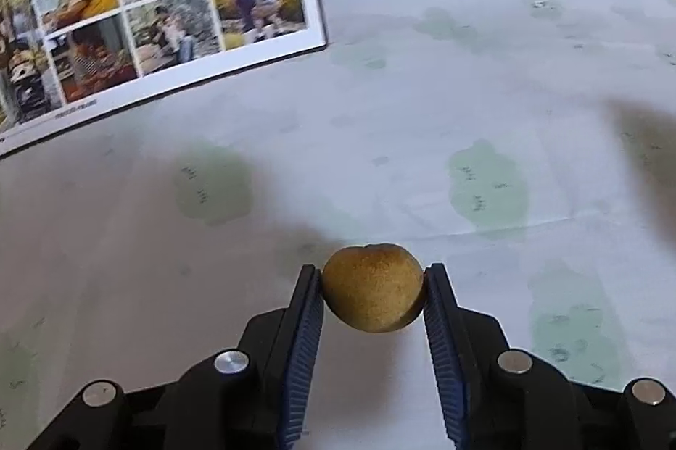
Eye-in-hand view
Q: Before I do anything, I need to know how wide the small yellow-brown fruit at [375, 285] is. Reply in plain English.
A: The breadth of the small yellow-brown fruit at [375, 285] is about 2.7 centimeters.
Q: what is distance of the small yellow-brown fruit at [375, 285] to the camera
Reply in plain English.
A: The camera's distance to the small yellow-brown fruit at [375, 285] comes out to 11.0 centimeters.
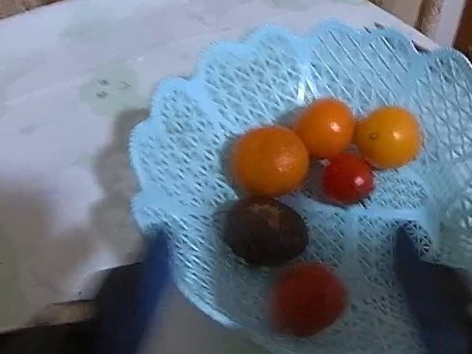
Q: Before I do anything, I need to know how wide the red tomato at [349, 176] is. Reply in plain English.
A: The breadth of the red tomato at [349, 176] is about 2.7 centimeters.
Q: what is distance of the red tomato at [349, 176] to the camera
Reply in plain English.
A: The camera's distance to the red tomato at [349, 176] comes out to 21.5 centimeters.
